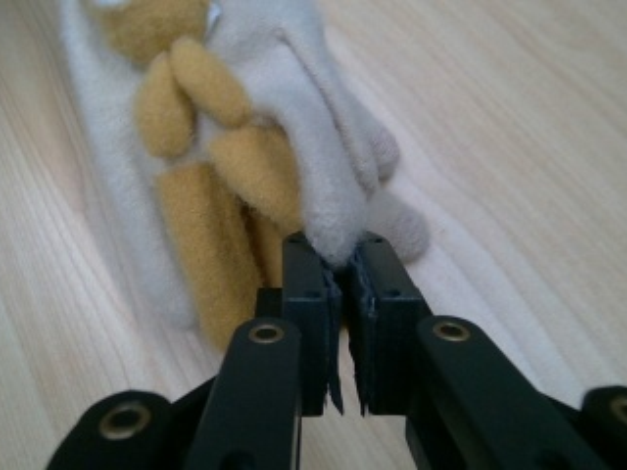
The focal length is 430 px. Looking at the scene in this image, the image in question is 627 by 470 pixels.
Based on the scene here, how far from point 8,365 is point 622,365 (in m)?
0.217

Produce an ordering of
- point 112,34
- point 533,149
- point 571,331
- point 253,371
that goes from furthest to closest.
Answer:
point 533,149 > point 571,331 > point 112,34 > point 253,371

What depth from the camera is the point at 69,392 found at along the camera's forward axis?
141 mm

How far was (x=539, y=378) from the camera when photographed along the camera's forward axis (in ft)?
0.503

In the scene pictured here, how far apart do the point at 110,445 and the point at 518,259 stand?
0.519ft

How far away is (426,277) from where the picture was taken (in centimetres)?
16.4

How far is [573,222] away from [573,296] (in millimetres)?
31

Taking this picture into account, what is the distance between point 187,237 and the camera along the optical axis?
4.33 inches

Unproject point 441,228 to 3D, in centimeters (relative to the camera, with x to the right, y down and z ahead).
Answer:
(5.1, -0.3, 17.1)

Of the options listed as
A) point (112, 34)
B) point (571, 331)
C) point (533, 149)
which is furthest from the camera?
point (533, 149)

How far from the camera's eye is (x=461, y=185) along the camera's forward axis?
17.8cm

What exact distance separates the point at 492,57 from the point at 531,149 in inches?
1.99

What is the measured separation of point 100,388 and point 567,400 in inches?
6.35

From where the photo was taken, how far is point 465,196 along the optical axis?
6.94 inches

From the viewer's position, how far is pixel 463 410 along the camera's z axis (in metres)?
0.054

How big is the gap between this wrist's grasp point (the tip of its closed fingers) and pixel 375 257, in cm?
2.6

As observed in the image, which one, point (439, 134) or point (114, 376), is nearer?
point (114, 376)

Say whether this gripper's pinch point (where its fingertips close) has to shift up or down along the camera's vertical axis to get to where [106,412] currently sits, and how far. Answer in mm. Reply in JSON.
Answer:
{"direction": "down", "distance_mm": 17}

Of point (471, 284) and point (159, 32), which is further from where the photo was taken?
point (471, 284)

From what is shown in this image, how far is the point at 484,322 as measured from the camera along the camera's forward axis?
0.159m

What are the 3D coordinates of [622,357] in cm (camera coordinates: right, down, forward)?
(11.1, 4.4, 15.8)

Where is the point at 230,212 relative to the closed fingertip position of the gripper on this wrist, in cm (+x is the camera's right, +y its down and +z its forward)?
(-2.6, -1.2, 0.1)

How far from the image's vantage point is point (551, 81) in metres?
0.199

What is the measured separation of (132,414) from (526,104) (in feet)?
0.657

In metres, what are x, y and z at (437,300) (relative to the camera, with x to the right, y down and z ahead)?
(0.046, 0.024, 0.161)

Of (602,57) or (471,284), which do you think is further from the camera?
(602,57)

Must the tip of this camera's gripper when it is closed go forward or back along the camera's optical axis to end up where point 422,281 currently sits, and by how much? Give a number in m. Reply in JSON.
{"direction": "forward", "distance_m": 0.050}
